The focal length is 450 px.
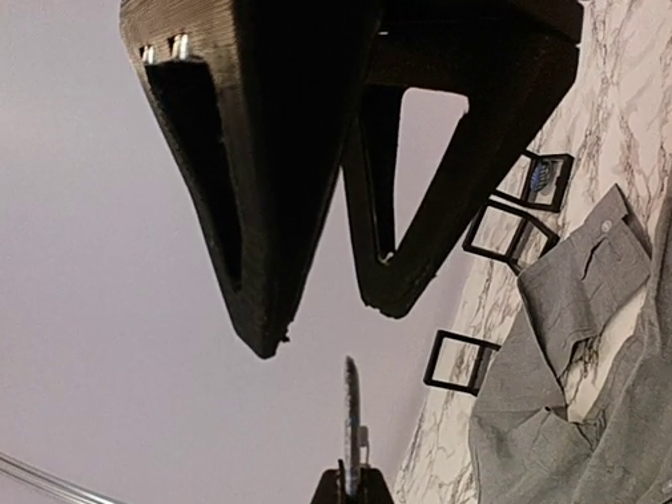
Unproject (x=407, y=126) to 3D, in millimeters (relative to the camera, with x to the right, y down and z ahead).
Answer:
(110, -192, 665)

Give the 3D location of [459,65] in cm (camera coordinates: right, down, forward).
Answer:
(2.6, -4.0, 8.7)

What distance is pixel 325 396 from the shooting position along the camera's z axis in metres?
0.698

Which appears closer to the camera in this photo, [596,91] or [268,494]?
[596,91]

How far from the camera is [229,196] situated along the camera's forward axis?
0.090 meters

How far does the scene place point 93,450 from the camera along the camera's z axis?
679 millimetres

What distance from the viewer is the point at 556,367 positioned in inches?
14.98

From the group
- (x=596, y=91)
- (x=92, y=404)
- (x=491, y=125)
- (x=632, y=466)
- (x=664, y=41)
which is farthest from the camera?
(x=92, y=404)

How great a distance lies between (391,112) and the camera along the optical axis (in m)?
0.118

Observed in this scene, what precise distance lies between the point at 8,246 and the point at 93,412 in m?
0.323

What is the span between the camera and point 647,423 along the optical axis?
24.0 cm

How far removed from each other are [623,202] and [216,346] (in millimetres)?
592

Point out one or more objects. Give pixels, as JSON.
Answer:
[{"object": "brooch", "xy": [351, 420]}]

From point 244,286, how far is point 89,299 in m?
0.690

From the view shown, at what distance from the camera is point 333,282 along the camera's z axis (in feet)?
2.236

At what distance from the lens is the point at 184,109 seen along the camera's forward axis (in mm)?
84

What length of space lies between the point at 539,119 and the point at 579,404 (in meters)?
0.351

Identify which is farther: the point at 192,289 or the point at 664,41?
the point at 192,289
